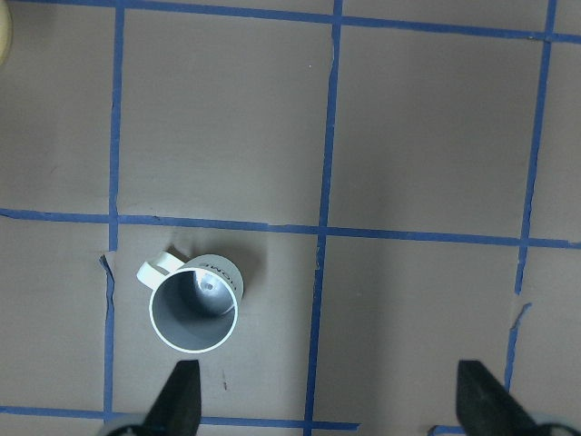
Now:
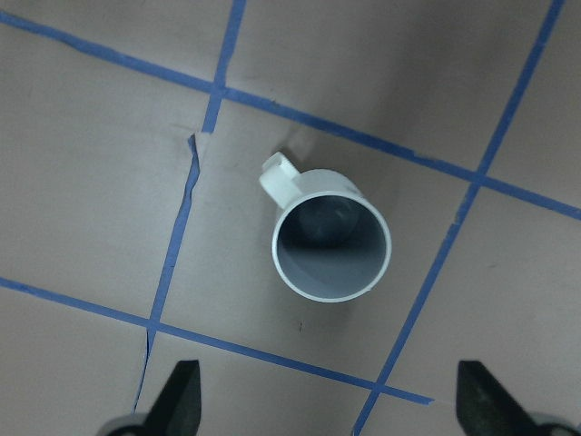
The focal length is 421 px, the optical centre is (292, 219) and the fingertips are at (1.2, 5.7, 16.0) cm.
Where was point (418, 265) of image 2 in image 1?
[302, 309]
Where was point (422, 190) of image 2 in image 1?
[283, 250]
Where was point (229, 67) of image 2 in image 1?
[117, 201]
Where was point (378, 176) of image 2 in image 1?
[247, 249]
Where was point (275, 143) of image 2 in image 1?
[164, 245]
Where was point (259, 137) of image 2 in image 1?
[151, 244]
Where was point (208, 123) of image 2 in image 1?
[112, 244]
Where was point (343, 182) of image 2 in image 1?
[205, 260]
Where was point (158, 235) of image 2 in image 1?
[94, 339]
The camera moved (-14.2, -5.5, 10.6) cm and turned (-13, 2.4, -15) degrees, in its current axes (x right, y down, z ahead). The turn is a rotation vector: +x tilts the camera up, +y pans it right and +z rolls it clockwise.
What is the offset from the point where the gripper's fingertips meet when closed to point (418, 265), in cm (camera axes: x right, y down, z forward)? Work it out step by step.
Same point in image 1: (302, 309)
Lens distortion: small
Corrected for the turn = (302, 309) rotated by (13, -2.4, 15) degrees = (274, 210)
Disparity in x = 274 − 418 = -144 px
Pixels from centre = 274 − 292 = -18 px
Depth = (focal length × move right − pixels from centre × move ahead) ÷ disparity = (421 × (-14.2) − (-18) × 10.6) ÷ (-144) = (-5978.2 − (-190.8)) ÷ (-144) = -5787.4 ÷ (-144) = 40.2 cm
Right of the camera = (x − centre x) × depth ÷ focal length = (418 − 292) × 40.2 ÷ 421 = 12.0 cm
Down from the camera = (y − centre y) × depth ÷ focal length = (265 − 219) × 40.2 ÷ 421 = 4.4 cm
From the fingertips = (right, down, depth) − fingertips = (12.0, 4.4, 40.2) − (1.2, 5.7, 16.0) = (10.8, -1.3, 24.2) cm
Is that point where the fingertips would close? no
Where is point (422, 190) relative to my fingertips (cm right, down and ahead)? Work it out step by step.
Same point in image 1: (283, 250)
Lens distortion: small
Corrected for the turn = (283, 250) rotated by (13, -2.4, 15) degrees = (270, 149)
Disparity in x = 270 − 422 = -152 px
Pixels from centre = 270 − 292 = -22 px
Depth = (focal length × move right − pixels from centre × move ahead) ÷ disparity = (421 × (-14.2) − (-22) × 10.6) ÷ (-152) = (-5978.2 − (-233.2)) ÷ (-152) = -5745 ÷ (-152) = 37.8 cm
Right of the camera = (x − centre x) × depth ÷ focal length = (422 − 292) × 37.8 ÷ 421 = 11.7 cm
Down from the camera = (y − centre y) × depth ÷ focal length = (190 − 219) × 37.8 ÷ 421 = -2.6 cm
From the fingertips = (right, down, depth) − fingertips = (11.7, -2.6, 37.8) − (1.2, 5.7, 16.0) = (10.5, -8.3, 21.8) cm
Is that point where the fingertips would close? no
